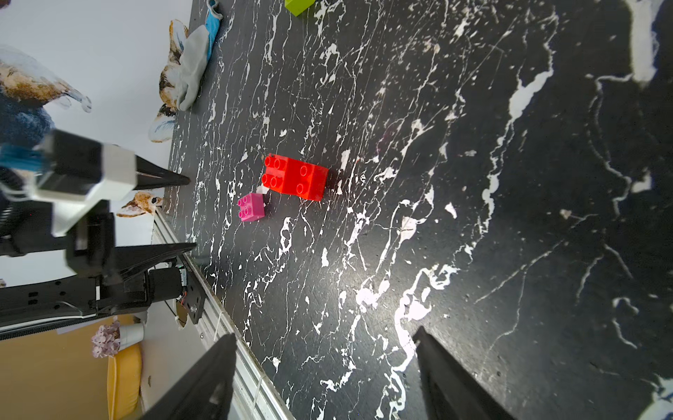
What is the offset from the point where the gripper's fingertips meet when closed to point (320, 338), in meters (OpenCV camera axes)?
(-0.008, 0.077, 0.162)

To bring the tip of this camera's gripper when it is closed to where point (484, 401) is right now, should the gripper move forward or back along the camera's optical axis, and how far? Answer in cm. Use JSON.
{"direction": "back", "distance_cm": 3.1}

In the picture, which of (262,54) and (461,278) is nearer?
(461,278)

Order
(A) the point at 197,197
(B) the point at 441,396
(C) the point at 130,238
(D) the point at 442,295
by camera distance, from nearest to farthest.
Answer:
(B) the point at 441,396 → (D) the point at 442,295 → (A) the point at 197,197 → (C) the point at 130,238

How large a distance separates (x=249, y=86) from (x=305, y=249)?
270 mm

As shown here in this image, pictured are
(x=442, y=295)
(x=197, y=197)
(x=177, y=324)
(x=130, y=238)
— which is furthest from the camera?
(x=130, y=238)

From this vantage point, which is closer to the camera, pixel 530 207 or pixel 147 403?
pixel 530 207

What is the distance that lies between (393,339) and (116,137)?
29.69 inches

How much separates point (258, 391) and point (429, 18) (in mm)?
443

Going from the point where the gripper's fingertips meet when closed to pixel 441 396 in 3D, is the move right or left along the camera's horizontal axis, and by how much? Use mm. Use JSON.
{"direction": "right", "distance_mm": 39}

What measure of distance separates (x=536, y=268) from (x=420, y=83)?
0.151 metres

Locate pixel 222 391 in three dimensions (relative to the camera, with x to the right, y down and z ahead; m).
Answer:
(-0.035, 0.056, 0.079)

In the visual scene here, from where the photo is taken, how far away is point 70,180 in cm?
14.9

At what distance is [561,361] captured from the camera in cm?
13.5

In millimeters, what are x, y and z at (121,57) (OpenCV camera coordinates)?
(-482, -340, 551)

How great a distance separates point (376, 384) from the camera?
0.211 metres

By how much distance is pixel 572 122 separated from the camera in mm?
136

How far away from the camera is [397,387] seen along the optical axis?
0.198m

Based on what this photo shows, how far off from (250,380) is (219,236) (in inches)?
8.77

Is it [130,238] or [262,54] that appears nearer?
[262,54]

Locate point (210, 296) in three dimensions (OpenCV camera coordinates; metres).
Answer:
(-0.220, 0.146, 0.442)

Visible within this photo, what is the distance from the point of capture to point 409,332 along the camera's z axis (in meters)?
0.192

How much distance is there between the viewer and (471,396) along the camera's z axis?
65mm

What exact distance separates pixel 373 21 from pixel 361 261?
8.55 inches

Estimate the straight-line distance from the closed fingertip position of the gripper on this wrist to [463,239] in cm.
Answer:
12.7

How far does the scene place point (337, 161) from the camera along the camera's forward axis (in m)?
0.251

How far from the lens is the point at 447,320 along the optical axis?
0.573 ft
